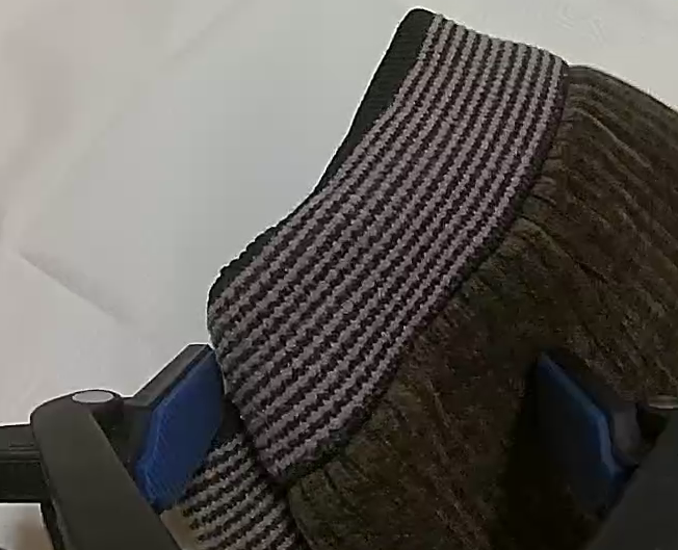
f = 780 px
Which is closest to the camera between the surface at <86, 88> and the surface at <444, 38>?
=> the surface at <444, 38>
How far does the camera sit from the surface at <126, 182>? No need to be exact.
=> 228 millimetres
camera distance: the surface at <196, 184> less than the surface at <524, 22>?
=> yes
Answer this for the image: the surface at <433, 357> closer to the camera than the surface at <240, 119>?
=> yes
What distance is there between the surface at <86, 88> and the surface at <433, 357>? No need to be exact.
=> 157 millimetres
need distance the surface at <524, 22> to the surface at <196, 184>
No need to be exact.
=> 135 millimetres
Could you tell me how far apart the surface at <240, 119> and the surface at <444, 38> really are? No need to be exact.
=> 83 millimetres
